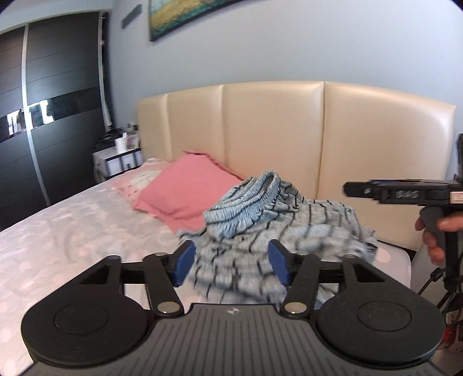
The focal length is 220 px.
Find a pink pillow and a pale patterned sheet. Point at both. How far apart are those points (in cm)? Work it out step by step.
Pink pillow: pixel (185, 188), depth ≈ 83.9 cm
Pale patterned sheet: pixel (72, 231), depth ≈ 78.2 cm
Gap across the image ≈ 58.5 cm
Depth gap = 83.9 − 78.2 = 5.7 cm
Distance = √(gap across the image² + depth gap²) = √(58.5² + 5.7²) = 58.8 cm
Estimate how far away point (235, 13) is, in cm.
74.4
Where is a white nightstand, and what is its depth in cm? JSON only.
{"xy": [119, 163], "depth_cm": 149.8}
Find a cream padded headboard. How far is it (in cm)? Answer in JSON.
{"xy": [272, 130], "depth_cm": 78.6}
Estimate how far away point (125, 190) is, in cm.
111.8
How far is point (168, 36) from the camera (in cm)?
106.4
